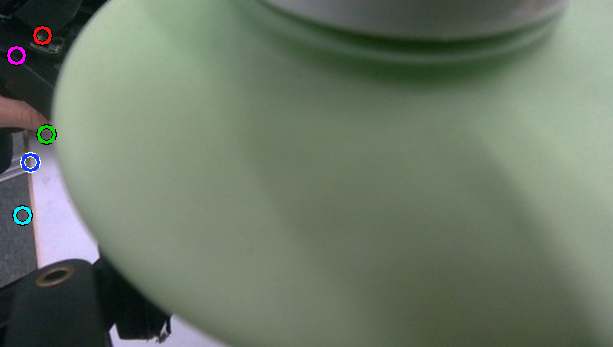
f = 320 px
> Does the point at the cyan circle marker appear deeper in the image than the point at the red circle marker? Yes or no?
Yes.
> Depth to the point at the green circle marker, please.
Roughly 27.3 centimeters.
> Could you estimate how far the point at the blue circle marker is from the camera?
Roughly 25.8 centimeters.
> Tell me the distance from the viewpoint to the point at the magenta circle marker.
Roughly 19.9 centimeters.
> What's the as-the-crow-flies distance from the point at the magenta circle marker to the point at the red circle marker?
Roughly 2.3 centimeters.
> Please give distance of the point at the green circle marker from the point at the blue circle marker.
Roughly 2.9 centimeters.
